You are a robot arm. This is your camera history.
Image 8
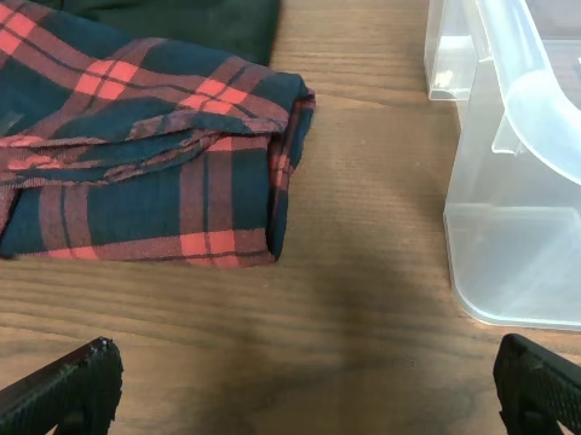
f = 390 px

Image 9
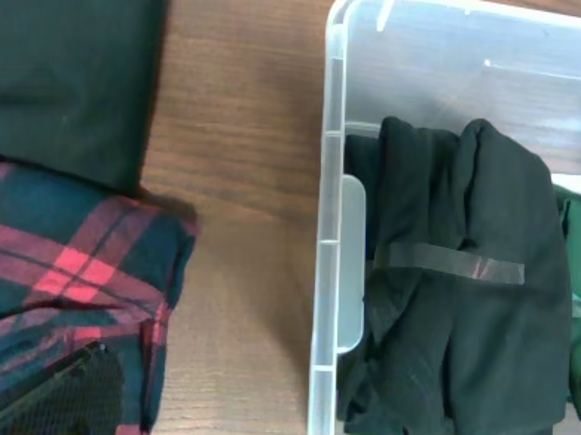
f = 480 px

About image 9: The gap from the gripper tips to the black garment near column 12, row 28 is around 312 millimeters.
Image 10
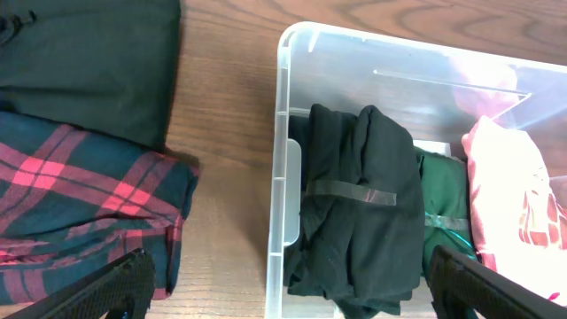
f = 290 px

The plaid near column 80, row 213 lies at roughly 245 millimeters from the camera.
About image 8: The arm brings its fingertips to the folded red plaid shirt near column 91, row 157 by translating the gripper 114 millimeters left, 7 millimeters up and 136 millimeters forward.
